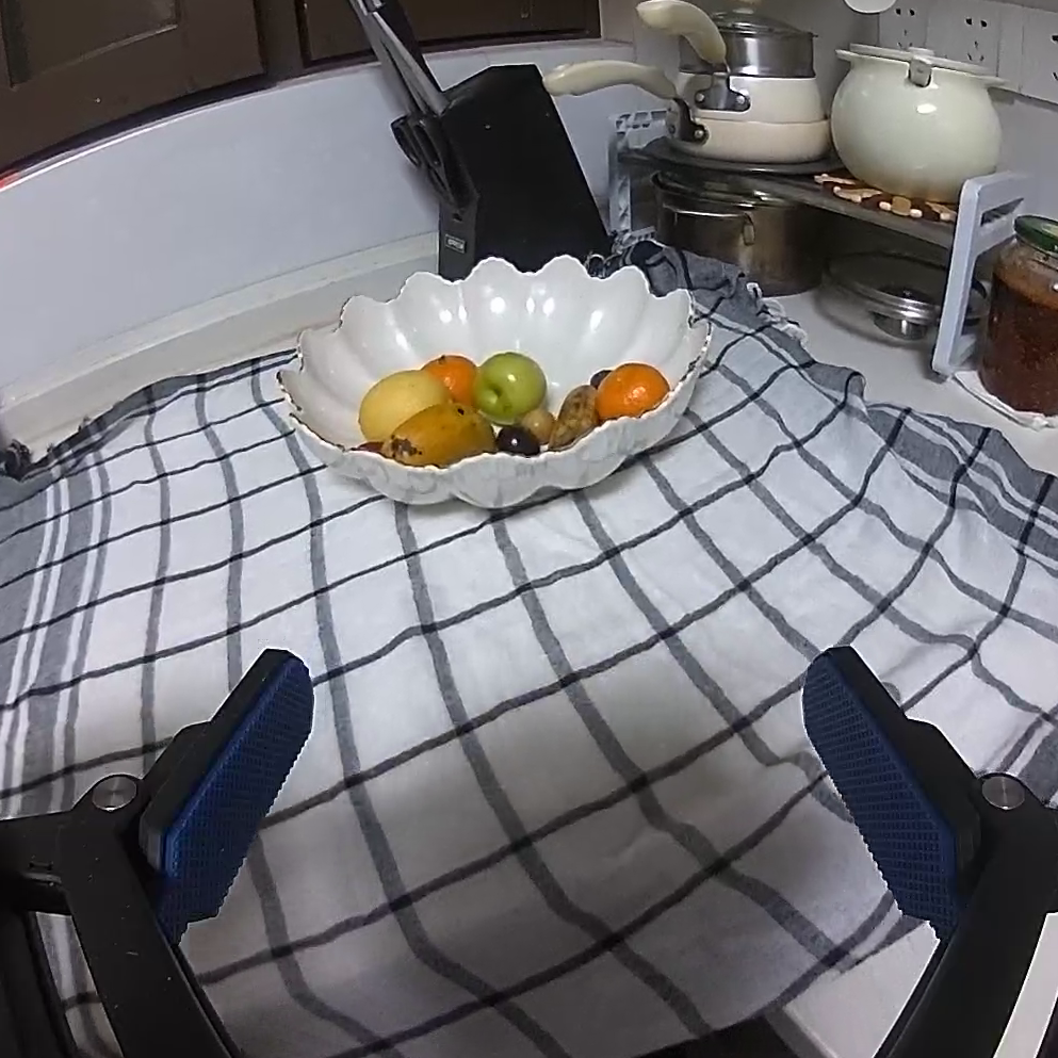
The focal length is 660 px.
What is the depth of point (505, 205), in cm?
56.4
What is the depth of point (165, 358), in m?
0.567
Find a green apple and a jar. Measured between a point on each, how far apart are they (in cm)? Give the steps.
Green apple: pixel (508, 383), depth ≈ 42.2 cm
Jar: pixel (1047, 310), depth ≈ 37.9 cm
Offset in the image plane ≈ 40.1 cm
Depth offset = 42.2 − 37.9 = 4.3 cm
Straight-line distance = √(offset in the image plane² + depth offset²) = √(40.1² + 4.3²) = 40.3 cm
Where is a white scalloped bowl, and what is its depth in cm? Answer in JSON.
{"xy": [580, 324], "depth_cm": 52.3}
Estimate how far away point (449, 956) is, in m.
0.190
